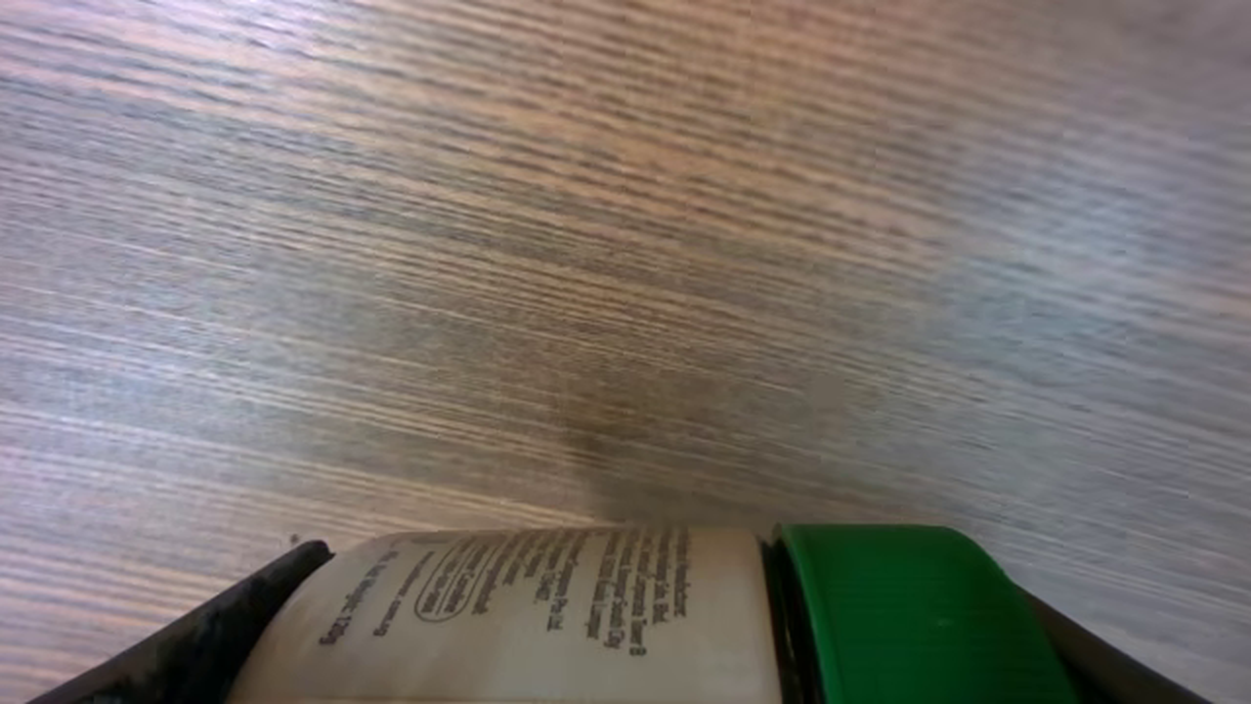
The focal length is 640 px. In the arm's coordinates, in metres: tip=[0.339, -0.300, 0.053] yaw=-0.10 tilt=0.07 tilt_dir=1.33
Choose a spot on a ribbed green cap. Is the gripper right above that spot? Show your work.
Ribbed green cap: at (927, 634)
Where the gripper would land: (622, 394)
Offset right in the image ≈ 0.030 m
Offset up in the image ≈ 0.018 m (as if seen from straight overhead; perspective puts the point's pixel below the landing spot)
Image right, in the arm's axes = (cos(yaw), sin(yaw)) = (cos(-0.10), sin(-0.10)) = (0.995, -0.100)
Image up, in the arm's axes = (-sin(yaw), cos(yaw)) = (0.100, 0.995)
Move = offset right × image right + offset up × image up = 0.030 × (0.995, -0.100) + 0.018 × (0.100, 0.995) = (0.032, 0.015) m
Goal = tip + move = (0.339, -0.300) + (0.032, 0.015) = (0.371, -0.285) m
Distance to move = √(0.032² + 0.015²) = 0.035 m
Lined up (within 0.02 m)? 0.035 ≥ 0.02, so no
